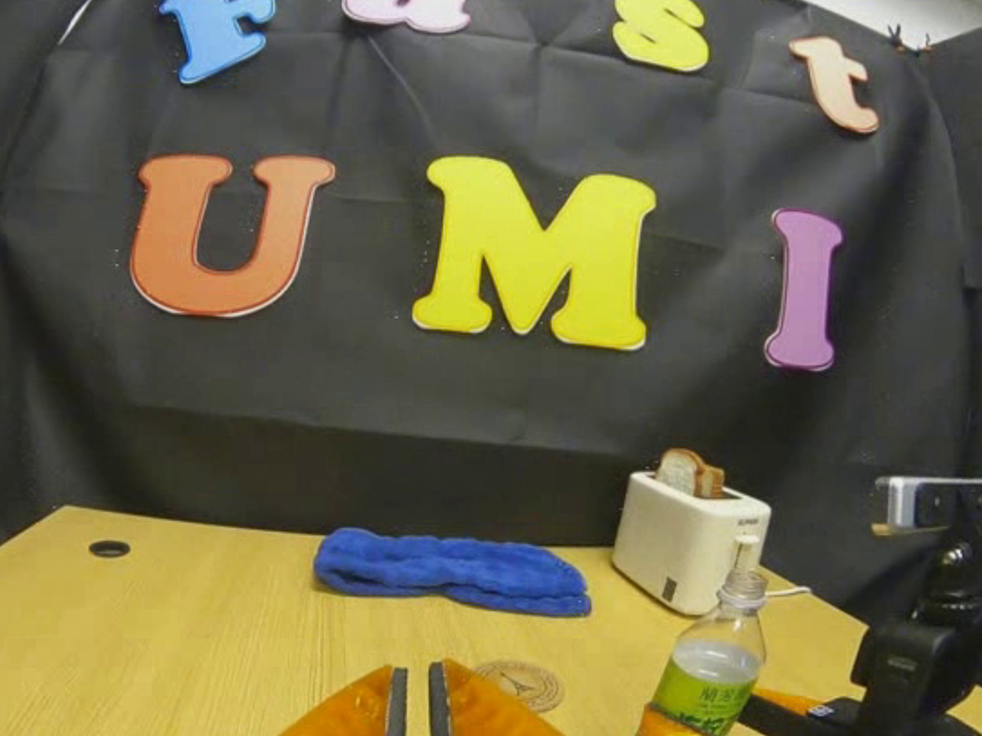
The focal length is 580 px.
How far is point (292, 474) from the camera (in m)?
0.779
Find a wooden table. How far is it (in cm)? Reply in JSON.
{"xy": [67, 657], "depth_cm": 38.9}
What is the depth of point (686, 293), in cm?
75.7
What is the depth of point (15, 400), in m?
0.748
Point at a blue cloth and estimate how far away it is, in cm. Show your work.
Position in the image: (449, 572)
Opposite edges: (316, 556), (587, 586)
Size in pixels = √((587 − 316)² + (586 − 556)²) = 273 px
Physical size ≈ 31.5 cm
Distance from the camera = focal length × physical size ÷ size in pixels = 580 × 31.5 ÷ 273 = 66.9 cm
